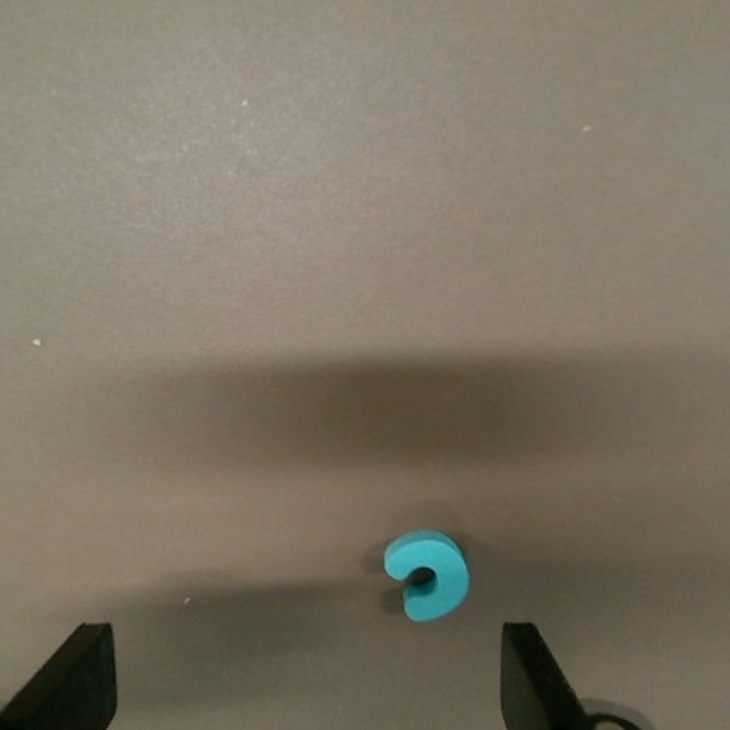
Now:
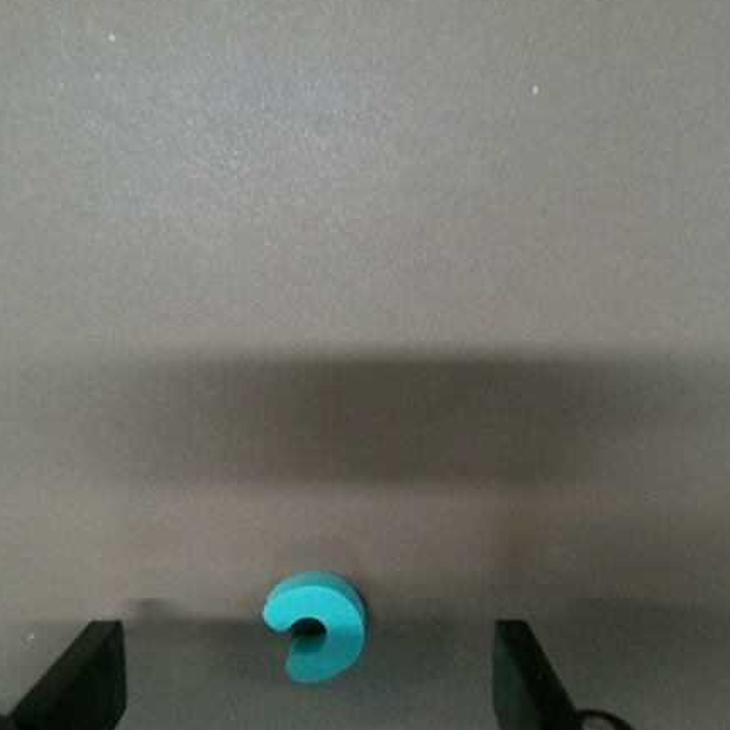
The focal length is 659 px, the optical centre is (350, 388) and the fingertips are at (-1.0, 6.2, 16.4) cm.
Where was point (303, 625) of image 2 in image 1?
[418, 573]
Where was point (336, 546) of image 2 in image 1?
[437, 507]
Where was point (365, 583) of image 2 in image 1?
[463, 536]
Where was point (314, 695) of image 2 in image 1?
[425, 633]
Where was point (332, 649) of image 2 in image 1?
[443, 592]
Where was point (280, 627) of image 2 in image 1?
[399, 576]
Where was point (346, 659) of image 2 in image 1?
[454, 599]
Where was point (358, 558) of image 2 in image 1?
[456, 516]
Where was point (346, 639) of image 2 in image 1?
[453, 583]
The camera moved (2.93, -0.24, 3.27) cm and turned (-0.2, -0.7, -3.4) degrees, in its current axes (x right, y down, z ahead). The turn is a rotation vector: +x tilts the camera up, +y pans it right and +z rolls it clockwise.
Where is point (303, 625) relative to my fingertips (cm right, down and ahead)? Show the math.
Match in image 1: (418, 573)
Lens distortion: small
Without the rotation = (418, 573) rotated by (0.2, 0.7, 3.4) degrees = (415, 575)
Parallax in x = 415 − 303 = 112 px
Pixels from centre = 415 − 350 = 65 px
Depth = (focal length × move right − pixels from centre × move ahead) ÷ parallax = (659 × 2.93 − 65 × 3.27) ÷ 112 = (1930.87 − 212.55) ÷ 112 = 1718.32 ÷ 112 = 15.3 cm
Right of the camera = (x − centre x) × depth ÷ focal length = (303 − 350) × 15.3 ÷ 659 = -1.1 cm
Down from the camera = (y − centre y) × depth ÷ focal length = (625 − 388) × 15.3 ÷ 659 = 5.5 cm
Offset = (right, down, depth) − fingertips = (-1.1, 5.5, 15.3) − (-1.0, 6.2, 16.4) = (-0.1, -0.7, -1.1) cm
Is that point where the fingertips would close? yes
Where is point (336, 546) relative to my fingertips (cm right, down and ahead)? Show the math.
Match in image 1: (437, 507)
Lens distortion: small
Without the rotation = (437, 507) rotated by (0.2, 0.7, 3.4) degrees = (438, 510)
Parallax in x = 438 − 336 = 102 px
Pixels from centre = 438 − 350 = 88 px
Depth = (focal length × move right − pixels from centre × move ahead) ÷ parallax = (659 × 2.93 − 88 × 3.27) ÷ 102 = (1930.87 − 287.76) ÷ 102 = 1643.11 ÷ 102 = 16.1 cm
Right of the camera = (x − centre x) × depth ÷ focal length = (336 − 350) × 16.1 ÷ 659 = -0.3 cm
Down from the camera = (y − centre y) × depth ÷ focal length = (546 − 388) × 16.1 ÷ 659 = 3.9 cm
Offset = (right, down, depth) − fingertips = (-0.3, 3.9, 16.1) − (-1.0, 6.2, 16.4) = (0.7, -2.3, -0.3) cm
Is that point where the fingertips would close? no
